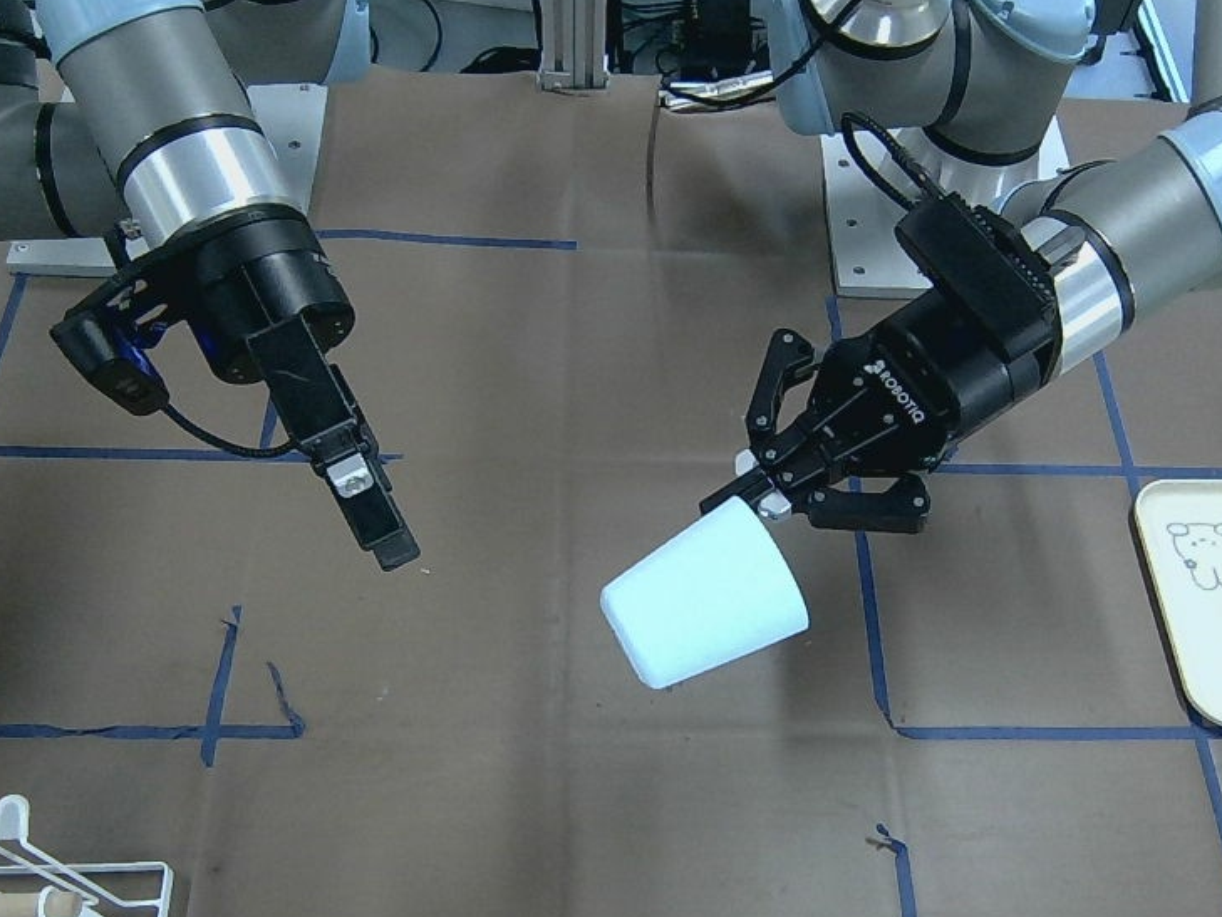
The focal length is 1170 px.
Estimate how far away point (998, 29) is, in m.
0.929
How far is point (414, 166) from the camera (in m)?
1.137
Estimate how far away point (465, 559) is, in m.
0.919
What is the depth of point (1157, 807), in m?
0.845
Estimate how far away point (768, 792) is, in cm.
83.7
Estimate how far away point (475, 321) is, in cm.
103.7
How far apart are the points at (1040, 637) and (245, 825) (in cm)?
60.5
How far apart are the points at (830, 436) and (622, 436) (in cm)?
41.7
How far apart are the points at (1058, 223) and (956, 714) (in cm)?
40.6
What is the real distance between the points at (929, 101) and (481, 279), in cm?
41.5
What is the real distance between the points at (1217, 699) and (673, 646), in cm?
53.7
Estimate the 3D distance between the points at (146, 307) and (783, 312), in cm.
61.9
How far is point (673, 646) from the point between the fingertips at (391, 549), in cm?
14.7
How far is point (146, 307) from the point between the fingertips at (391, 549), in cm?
16.7
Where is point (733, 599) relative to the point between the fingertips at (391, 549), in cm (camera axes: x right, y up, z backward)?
16.7, -2.4, 2.0
